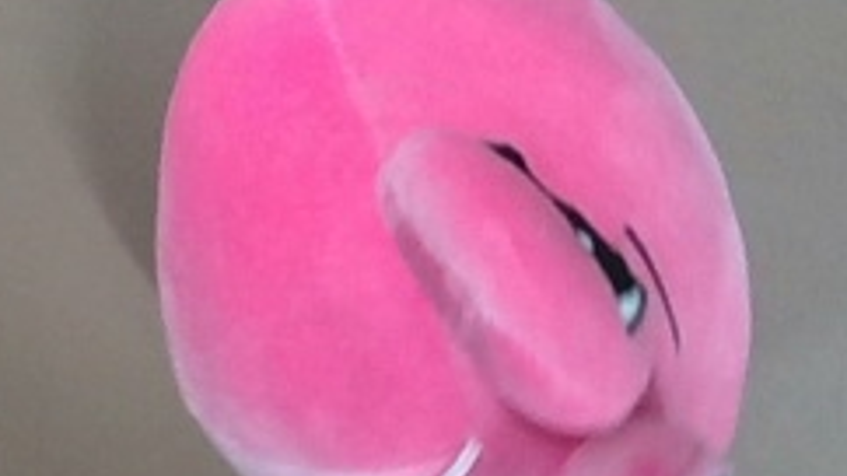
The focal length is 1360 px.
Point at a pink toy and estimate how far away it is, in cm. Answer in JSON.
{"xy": [453, 260], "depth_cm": 23.7}
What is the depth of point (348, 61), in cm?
29.5
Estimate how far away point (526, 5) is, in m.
0.31
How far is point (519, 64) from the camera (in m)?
0.29
